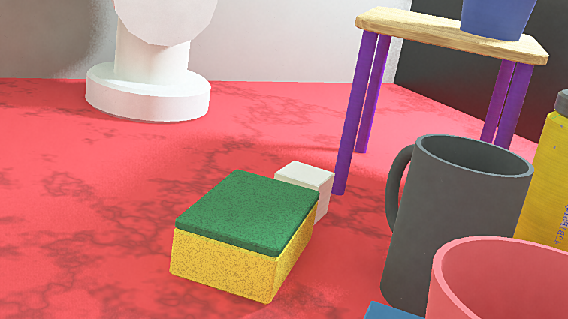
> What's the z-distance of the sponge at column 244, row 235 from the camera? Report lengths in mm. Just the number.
369
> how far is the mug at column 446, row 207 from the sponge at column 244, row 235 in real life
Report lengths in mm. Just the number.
118
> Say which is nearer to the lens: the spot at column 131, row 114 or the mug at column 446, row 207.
mug at column 446, row 207
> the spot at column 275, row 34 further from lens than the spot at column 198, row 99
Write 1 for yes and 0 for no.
1
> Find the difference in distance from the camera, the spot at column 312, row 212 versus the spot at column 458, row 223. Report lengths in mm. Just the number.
83
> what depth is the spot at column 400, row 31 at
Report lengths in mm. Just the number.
487
